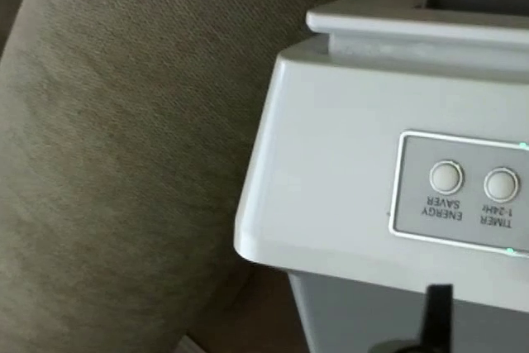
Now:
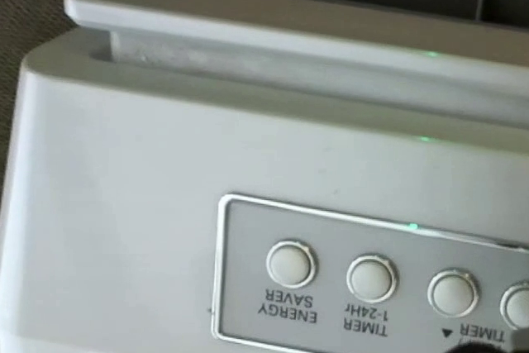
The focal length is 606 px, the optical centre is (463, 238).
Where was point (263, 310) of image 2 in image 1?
[425, 212]
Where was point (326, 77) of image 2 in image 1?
[470, 54]
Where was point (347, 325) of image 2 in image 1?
[483, 220]
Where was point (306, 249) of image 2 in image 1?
[457, 166]
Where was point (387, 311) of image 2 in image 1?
[511, 209]
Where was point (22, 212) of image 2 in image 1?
[268, 151]
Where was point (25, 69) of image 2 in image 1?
[279, 57]
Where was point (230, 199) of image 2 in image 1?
[406, 135]
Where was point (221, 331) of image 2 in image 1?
[395, 228]
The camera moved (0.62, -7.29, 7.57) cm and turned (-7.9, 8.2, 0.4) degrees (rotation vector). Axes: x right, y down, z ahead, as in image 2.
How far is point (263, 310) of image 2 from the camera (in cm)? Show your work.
Match in image 1: (425, 212)
Lens distortion: small
Corrected for the turn = (425, 212) rotated by (7.9, -8.2, -0.4) degrees = (335, 126)
Shift in y = 126 − 310 = -184 px
Pixels from centre = 126 − 238 = -112 px
Depth = (focal length × move down − pixels from centre × move ahead) / shift = (606 × (-7.29) − (-112) × 7.57) / (-184) = (-4417.74 − (-847.84)) / (-184) = -3569.9 / (-184) = 19.4 cm
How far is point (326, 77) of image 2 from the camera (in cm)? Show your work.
Match in image 1: (470, 54)
Lens distortion: small
Corrected for the turn = (470, 54) rotated by (7.9, -8.2, -0.4) degrees = (379, -44)
Shift in y = -44 − 77 = -121 px
Pixels from centre = -44 − 238 = -282 px
Depth = (focal length × move down − pixels from centre × move ahead) / shift = (606 × (-7.29) − (-282) × 7.57) / (-121) = (-4417.74 − (-2134.74)) / (-121) = -2283 / (-121) = 18.9 cm
